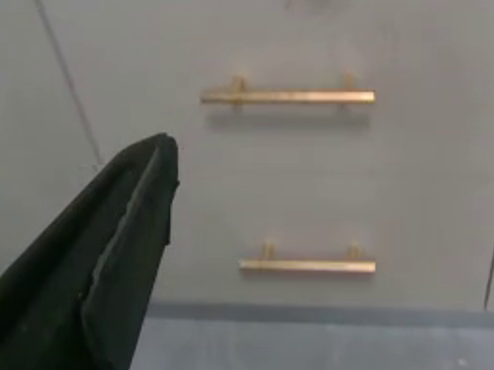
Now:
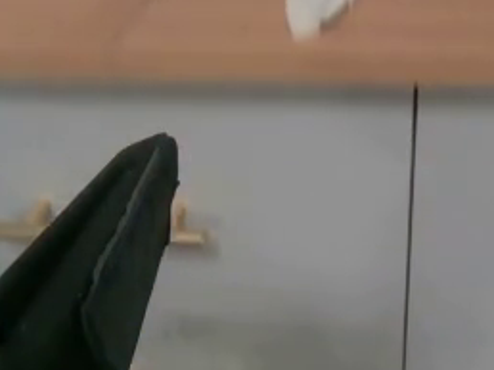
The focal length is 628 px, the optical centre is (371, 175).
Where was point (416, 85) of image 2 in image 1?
out of view
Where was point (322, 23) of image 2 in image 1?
out of view
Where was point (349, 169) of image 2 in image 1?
out of view
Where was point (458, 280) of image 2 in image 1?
out of view
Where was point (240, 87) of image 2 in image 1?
out of view
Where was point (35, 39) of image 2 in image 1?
out of view
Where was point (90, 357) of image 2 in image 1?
on the gripper
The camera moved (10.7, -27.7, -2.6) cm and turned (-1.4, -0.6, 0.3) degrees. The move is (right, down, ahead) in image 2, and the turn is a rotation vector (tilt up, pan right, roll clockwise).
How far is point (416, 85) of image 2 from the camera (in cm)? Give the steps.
Match in image 1: out of view, so can't triangulate
Depth by eye ~ 33.4 cm
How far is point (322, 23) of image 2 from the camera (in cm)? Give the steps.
Match in image 1: out of view, so can't triangulate
Depth by eye ~ 33.3 cm
